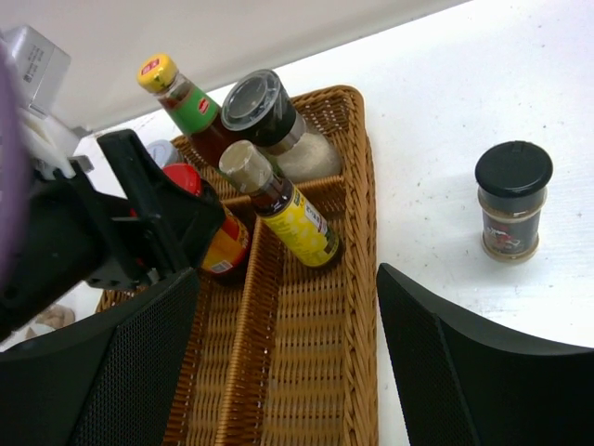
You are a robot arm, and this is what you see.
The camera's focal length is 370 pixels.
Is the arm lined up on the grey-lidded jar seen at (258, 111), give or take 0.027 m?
No.
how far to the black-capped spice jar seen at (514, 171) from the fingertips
The fingertips are 15.9 cm from the black-capped spice jar seen at (514, 171).
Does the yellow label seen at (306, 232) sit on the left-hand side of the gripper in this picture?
No.
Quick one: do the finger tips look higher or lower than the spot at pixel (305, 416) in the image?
The finger tips are higher in the image.
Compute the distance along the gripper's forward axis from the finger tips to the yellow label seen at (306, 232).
About 10.7 cm, forward only.
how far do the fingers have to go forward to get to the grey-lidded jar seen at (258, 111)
18.4 cm or so.
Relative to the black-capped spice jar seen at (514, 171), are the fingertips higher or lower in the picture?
In the picture, the fingertips appear lower than the black-capped spice jar seen at (514, 171).
